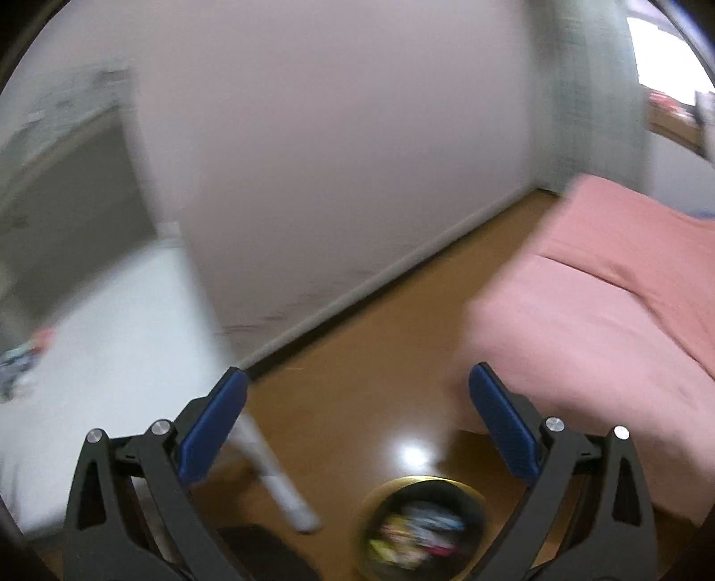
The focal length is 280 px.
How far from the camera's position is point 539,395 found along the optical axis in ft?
1.226

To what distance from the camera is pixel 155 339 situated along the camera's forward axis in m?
0.227

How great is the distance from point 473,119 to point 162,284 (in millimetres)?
1601

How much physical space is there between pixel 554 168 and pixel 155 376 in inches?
123.65

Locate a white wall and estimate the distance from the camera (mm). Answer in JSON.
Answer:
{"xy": [335, 157], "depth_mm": 845}

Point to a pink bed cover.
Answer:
(603, 304)

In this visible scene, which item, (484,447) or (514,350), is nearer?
(514,350)

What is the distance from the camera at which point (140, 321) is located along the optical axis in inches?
10.02

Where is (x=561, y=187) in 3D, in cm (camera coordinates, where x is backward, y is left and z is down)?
(-202.8, -208.8, -113.1)

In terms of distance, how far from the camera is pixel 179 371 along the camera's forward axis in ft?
0.635

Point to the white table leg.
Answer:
(277,474)

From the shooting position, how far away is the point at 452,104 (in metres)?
1.043

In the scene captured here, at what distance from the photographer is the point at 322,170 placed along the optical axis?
2.763 feet

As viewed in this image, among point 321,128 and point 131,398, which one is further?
point 321,128

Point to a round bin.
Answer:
(422, 528)

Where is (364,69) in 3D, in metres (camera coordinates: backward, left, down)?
(-0.715, -0.035, -0.807)

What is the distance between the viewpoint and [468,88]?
3.437 ft

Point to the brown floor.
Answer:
(380,358)

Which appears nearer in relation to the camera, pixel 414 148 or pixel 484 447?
pixel 484 447

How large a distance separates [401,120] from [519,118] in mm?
1367

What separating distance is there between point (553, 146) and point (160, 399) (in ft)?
10.303

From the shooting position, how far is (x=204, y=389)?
17.8cm
